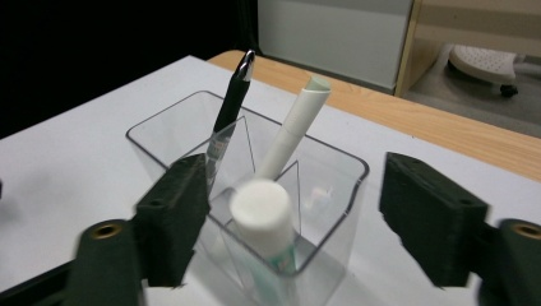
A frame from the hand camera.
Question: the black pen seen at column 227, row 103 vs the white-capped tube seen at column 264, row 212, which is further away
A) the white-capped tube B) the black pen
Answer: B

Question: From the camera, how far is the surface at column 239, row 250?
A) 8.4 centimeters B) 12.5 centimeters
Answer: B

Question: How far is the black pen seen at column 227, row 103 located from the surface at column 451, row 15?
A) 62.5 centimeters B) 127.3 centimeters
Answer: B

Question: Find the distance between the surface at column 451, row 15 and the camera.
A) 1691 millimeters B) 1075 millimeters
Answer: B

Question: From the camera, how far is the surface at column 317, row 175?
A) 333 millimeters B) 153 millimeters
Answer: B

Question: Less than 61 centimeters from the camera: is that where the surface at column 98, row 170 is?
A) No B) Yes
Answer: B

